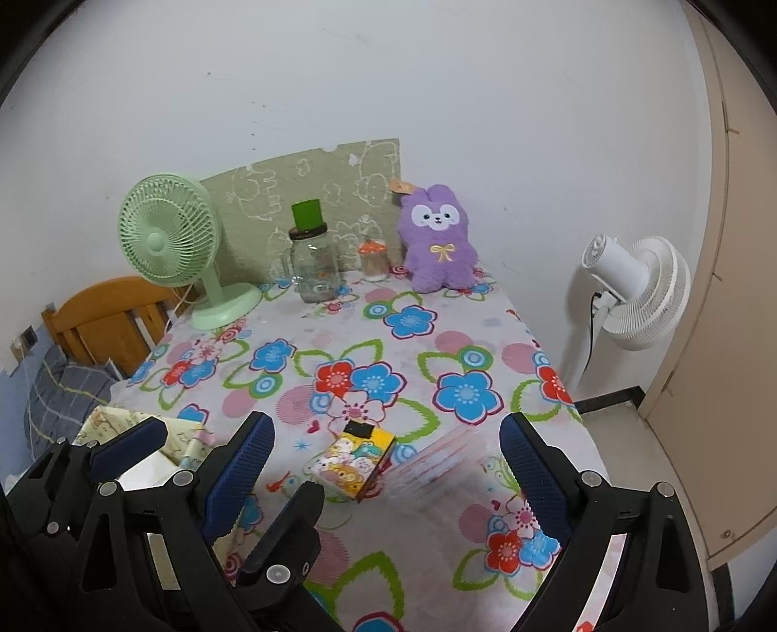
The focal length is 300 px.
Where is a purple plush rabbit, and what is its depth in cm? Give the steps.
Position in the image: (440, 241)
Edge pixels: (404, 245), (468, 234)
Size in pixels = √((468 - 404)² + (245 - 234)²) = 65 px
Physical size ≈ 12.1 cm
Distance = focal length · physical size / size in pixels = 300 · 12.1 / 65 = 55.8 cm
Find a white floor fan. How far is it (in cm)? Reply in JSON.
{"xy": [632, 292], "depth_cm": 49.4}
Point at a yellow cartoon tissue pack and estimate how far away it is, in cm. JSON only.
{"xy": [352, 462], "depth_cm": 25.0}
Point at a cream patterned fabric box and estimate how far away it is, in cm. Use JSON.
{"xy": [179, 438], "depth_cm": 21.2}
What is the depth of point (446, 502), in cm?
23.0
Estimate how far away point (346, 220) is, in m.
0.609
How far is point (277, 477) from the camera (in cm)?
26.4
